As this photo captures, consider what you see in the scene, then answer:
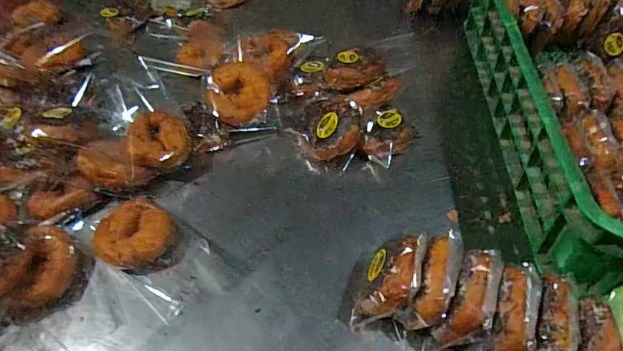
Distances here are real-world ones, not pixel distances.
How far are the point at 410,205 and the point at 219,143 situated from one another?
0.970ft

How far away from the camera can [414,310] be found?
454mm

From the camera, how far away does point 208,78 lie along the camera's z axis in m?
0.688

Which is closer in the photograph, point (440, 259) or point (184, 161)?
point (440, 259)

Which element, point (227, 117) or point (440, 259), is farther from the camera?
point (227, 117)

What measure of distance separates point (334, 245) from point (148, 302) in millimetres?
232

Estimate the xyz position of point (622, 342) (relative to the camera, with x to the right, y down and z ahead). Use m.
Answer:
(0.271, 0.145, 0.386)

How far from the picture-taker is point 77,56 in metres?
0.840

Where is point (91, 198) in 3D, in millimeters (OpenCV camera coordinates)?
(-305, 31, 614)

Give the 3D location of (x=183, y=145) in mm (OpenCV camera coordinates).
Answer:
(-185, -44, 640)

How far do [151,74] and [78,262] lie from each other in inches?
11.55

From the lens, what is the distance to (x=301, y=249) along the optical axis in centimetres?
56.5

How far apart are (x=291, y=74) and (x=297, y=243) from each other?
312mm

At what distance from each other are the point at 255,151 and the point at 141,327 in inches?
11.35

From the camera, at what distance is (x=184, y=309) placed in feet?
1.686

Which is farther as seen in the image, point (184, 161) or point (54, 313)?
point (184, 161)

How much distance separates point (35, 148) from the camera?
0.572 m

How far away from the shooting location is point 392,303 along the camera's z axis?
446 millimetres

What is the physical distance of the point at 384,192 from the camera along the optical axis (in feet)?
2.035

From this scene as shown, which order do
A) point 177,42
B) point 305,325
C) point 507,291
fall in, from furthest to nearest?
point 177,42, point 305,325, point 507,291

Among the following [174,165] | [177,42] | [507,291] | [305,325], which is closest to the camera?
[507,291]

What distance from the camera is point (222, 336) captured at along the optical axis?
496 mm

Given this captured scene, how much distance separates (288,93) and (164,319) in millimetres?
401
